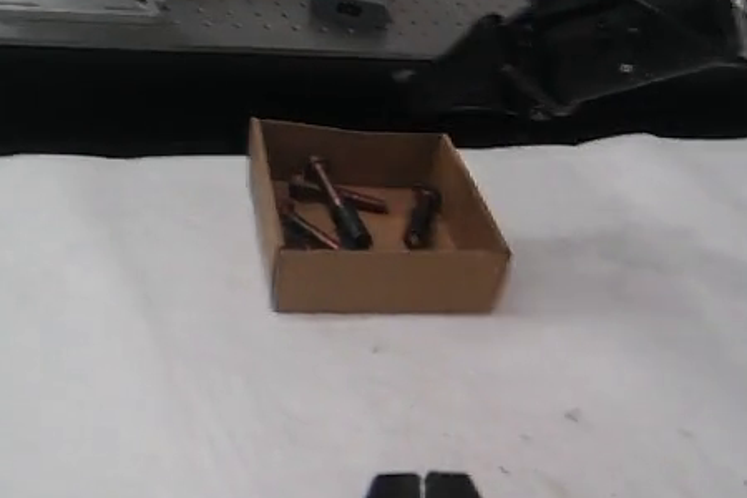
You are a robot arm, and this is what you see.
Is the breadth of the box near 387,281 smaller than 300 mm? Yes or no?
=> Yes
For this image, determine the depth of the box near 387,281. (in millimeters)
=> 504
